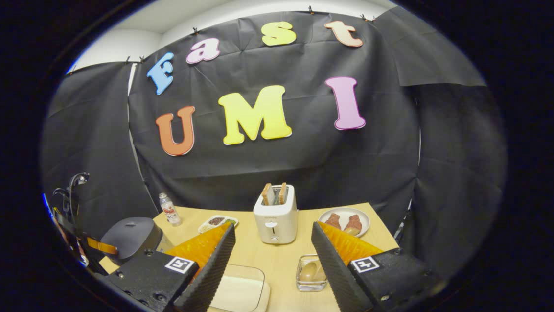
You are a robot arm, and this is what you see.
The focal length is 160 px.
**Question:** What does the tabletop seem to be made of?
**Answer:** Light wood or wood laminate

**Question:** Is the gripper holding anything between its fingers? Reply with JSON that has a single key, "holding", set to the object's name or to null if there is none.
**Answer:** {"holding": null}

**Question:** Estimate the real-world distance between the spot @ column 311, row 275 and the table @ column 281, row 264.
**Answer:** 15.0 cm

**Question:** Need depth of the table @ column 281, row 264 from the camera.
**Answer:** 36.4 cm

**Question:** quick q: the toaster @ column 276, row 220 farther from cam than the spot @ column 311, row 275?
**Answer:** yes

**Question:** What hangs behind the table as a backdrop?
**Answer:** Black cloth or sheeting

